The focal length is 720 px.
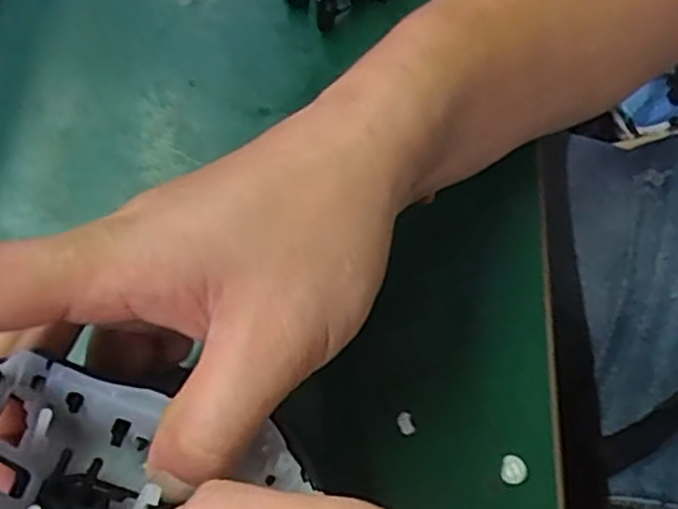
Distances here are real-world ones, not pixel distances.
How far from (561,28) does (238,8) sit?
0.558 feet

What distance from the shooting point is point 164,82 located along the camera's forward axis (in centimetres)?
34.6

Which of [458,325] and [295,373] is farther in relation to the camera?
[458,325]

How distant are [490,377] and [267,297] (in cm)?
13.2

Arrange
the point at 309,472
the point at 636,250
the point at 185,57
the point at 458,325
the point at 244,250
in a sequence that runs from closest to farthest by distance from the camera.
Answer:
1. the point at 244,250
2. the point at 309,472
3. the point at 458,325
4. the point at 185,57
5. the point at 636,250

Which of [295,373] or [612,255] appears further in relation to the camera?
[612,255]

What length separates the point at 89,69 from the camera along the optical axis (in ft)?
1.151

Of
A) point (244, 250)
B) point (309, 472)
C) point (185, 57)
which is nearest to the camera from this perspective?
point (244, 250)

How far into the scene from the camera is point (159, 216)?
20.2 centimetres

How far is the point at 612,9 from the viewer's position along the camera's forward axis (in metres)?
0.288

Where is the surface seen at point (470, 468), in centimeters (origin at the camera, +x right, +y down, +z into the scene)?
(5.1, 8.3, 27.8)

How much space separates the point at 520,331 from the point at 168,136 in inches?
7.18

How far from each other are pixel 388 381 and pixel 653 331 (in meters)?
0.173

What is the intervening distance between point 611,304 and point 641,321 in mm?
17

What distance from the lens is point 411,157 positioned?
0.229 metres

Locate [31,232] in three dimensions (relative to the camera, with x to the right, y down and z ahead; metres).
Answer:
(-0.136, -0.010, 0.318)

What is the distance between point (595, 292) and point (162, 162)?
0.784ft

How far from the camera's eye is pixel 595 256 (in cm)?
39.5

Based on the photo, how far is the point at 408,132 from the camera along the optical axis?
0.226m

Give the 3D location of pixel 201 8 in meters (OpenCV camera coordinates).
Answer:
(-0.070, -0.125, 0.365)

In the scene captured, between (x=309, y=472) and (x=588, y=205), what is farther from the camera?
(x=588, y=205)

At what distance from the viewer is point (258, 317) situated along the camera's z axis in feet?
0.645

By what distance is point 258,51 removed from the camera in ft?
1.169
